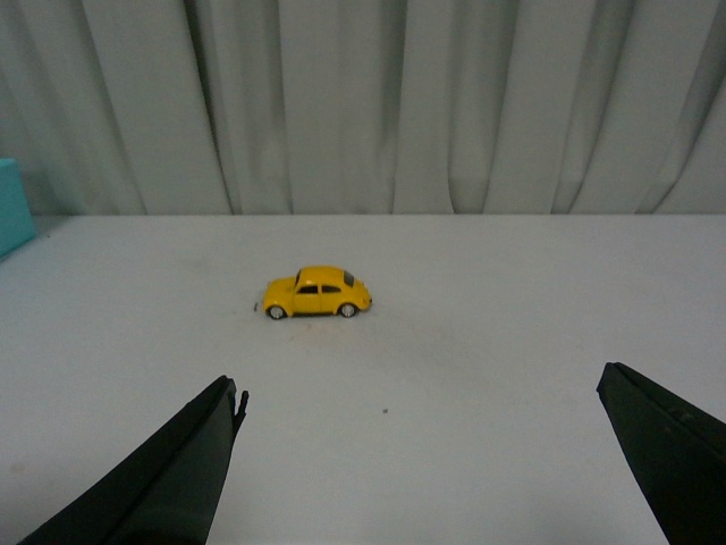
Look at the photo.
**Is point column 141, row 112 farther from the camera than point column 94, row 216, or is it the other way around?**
point column 94, row 216

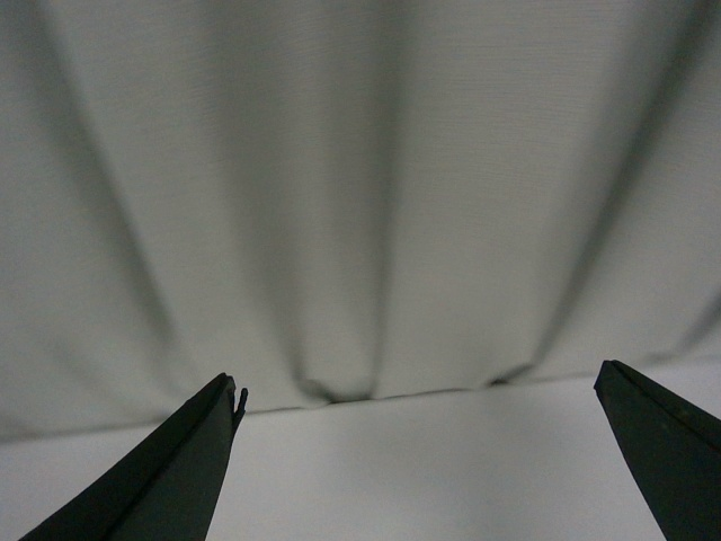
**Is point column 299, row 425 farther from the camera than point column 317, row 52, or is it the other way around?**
point column 299, row 425

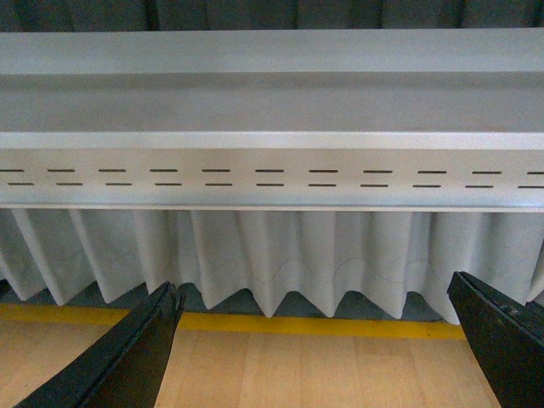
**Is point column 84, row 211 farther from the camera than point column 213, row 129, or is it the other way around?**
point column 84, row 211

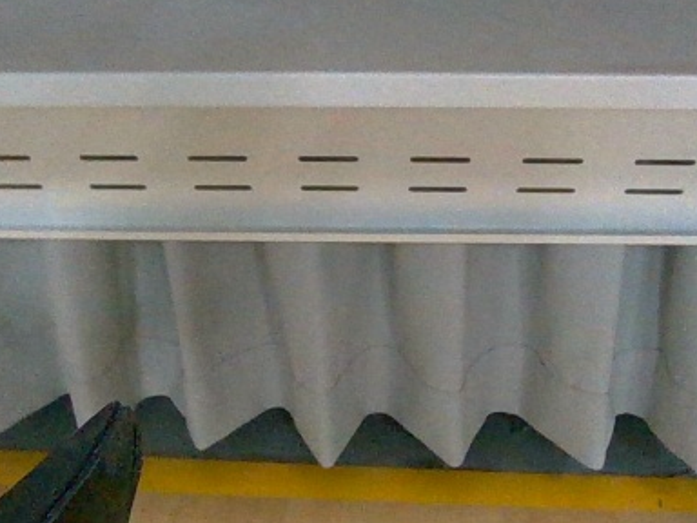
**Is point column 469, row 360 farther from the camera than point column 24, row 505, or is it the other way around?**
point column 469, row 360

